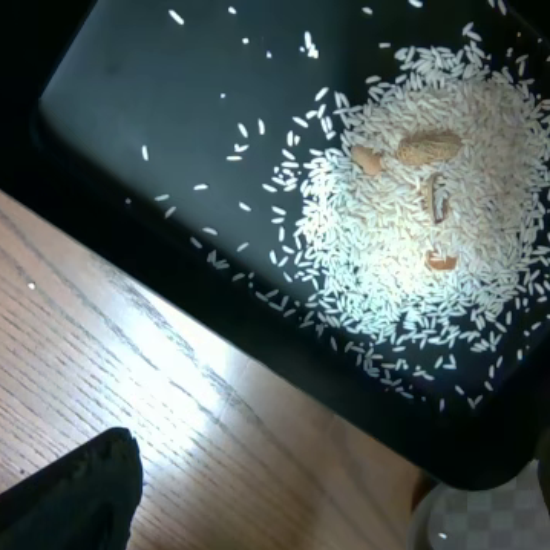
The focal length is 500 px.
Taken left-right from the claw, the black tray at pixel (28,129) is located 13.2 centimeters left.
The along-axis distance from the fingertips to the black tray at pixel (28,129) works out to 14.6 centimeters.
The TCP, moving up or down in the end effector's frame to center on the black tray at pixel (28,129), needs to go 3.6 centimeters up.
